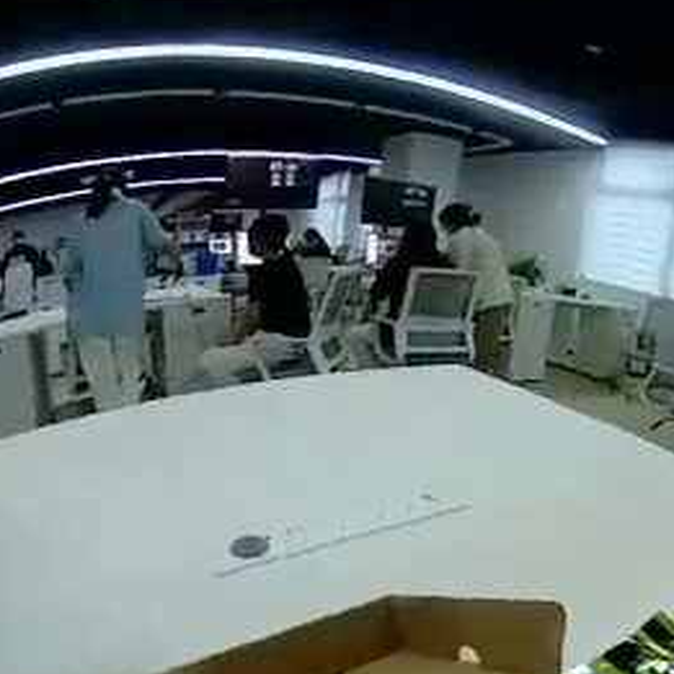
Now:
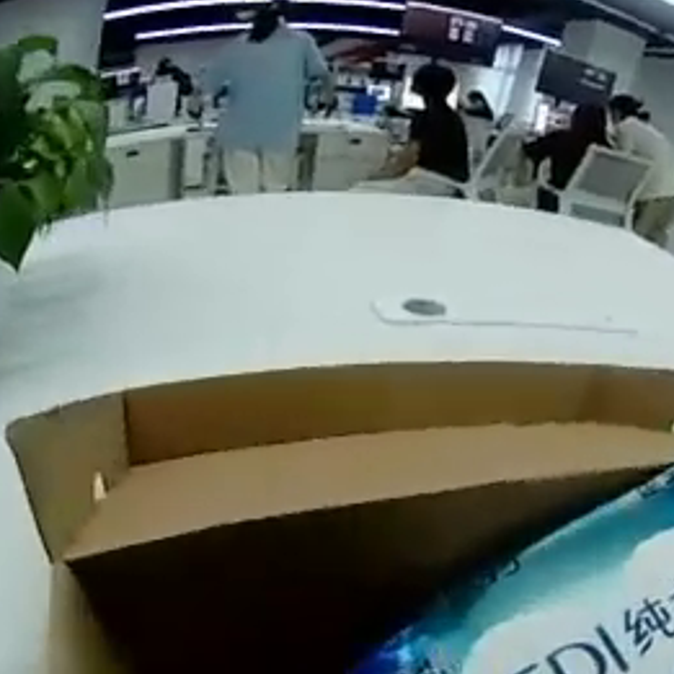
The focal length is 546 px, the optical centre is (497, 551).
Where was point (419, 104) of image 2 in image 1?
[254, 260]
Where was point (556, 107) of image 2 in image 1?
[384, 234]
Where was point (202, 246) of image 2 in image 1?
[49, 498]
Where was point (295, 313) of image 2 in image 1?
[132, 581]
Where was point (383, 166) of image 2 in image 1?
[229, 331]
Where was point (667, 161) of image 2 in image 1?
[496, 265]
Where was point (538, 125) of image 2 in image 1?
[370, 256]
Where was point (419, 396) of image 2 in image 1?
out of view
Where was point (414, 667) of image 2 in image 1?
out of view
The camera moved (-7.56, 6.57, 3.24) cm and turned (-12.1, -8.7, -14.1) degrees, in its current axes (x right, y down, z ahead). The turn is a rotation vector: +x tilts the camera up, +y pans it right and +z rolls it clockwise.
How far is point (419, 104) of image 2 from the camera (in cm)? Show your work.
Same point in image 1: (254, 260)
Lens distortion: too large to triangulate
Estimated depth ≈ 190.9 cm
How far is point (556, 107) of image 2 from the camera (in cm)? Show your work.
Same point in image 1: (384, 234)
Lens distortion: too large to triangulate
Estimated depth ≈ 261.8 cm
